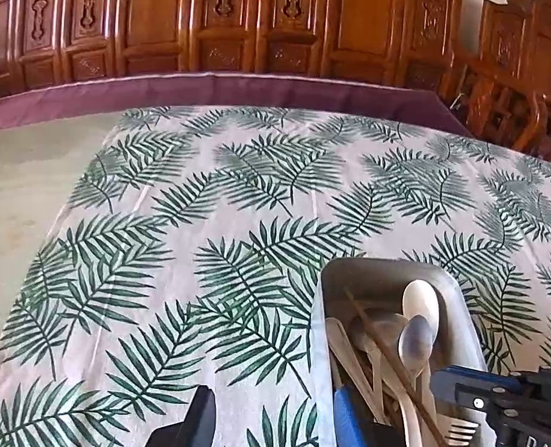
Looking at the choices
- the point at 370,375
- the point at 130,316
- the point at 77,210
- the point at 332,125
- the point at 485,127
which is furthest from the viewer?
the point at 485,127

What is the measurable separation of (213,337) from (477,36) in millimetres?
1458

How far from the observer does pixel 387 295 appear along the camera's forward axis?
0.308m

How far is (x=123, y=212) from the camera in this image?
402mm

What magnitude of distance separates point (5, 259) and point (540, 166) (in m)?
0.962

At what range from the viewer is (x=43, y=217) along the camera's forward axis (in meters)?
0.391

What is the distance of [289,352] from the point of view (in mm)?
281

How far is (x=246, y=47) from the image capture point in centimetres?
116.2

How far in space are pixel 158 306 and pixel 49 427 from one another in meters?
0.141

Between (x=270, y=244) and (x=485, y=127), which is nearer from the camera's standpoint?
(x=270, y=244)

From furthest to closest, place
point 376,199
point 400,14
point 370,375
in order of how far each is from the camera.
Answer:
1. point 400,14
2. point 376,199
3. point 370,375

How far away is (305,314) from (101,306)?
0.183 metres

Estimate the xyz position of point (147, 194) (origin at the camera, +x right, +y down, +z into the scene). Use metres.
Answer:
(-0.154, -0.040, 0.429)

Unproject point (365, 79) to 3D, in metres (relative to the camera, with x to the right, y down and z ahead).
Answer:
(0.307, -0.521, 1.212)

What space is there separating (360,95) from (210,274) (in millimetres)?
925

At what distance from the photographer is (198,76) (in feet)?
3.694

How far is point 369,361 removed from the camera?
25.9 cm

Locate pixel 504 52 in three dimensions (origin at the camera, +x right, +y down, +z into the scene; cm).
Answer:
(86.6, -72.3, 113.4)

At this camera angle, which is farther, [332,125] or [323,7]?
[323,7]

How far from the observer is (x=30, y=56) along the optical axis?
43.14 inches

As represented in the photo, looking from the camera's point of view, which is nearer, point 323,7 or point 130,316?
point 130,316

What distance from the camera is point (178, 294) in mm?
317

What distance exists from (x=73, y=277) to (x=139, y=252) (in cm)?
7.2
